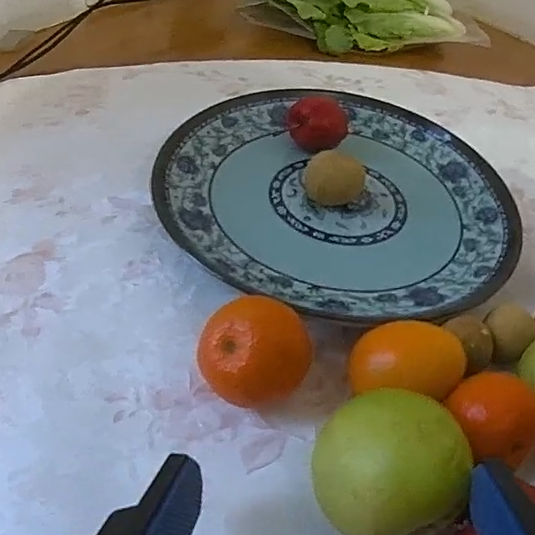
**Suppose someone pokes the bright green apple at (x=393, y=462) so it slides left in the picture; does it go away from the centre or toward the centre of the frame? Format: JSON**
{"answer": "toward the centre"}

**Trimming the image upward from its lower edge, which of the bright green apple or the small brown fruit at (x=332, y=174) is the first to be trimmed off? Format: JSON**
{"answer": "the bright green apple"}

**Should a person facing the camera turn right to look at the bright green apple? Format: JSON**
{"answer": "no"}

**Towing the bright green apple and the small brown fruit at (x=332, y=174) away from the lens together, is the small brown fruit at (x=332, y=174) the trailing one? Format: JSON**
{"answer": "no"}

